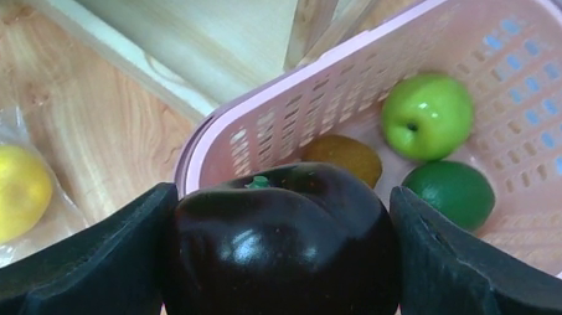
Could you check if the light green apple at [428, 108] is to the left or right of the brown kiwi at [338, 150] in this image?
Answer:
right
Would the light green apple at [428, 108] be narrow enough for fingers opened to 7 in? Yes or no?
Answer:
yes
